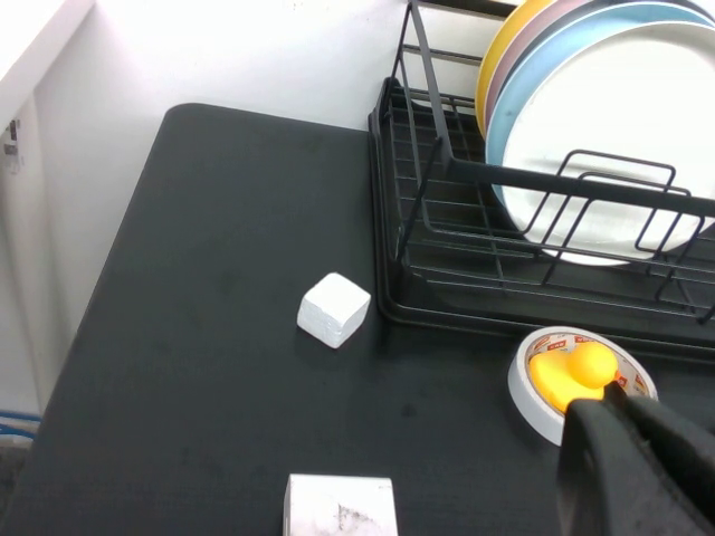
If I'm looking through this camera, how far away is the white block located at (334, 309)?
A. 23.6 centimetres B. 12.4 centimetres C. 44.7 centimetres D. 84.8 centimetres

C.

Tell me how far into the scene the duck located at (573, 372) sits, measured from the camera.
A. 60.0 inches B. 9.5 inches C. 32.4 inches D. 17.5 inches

D.

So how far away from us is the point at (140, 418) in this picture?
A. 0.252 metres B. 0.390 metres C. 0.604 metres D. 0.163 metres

B.

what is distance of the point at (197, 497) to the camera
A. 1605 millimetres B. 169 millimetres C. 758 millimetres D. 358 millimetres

D.

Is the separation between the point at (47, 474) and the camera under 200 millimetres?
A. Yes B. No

B.

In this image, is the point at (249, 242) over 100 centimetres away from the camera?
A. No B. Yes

A.

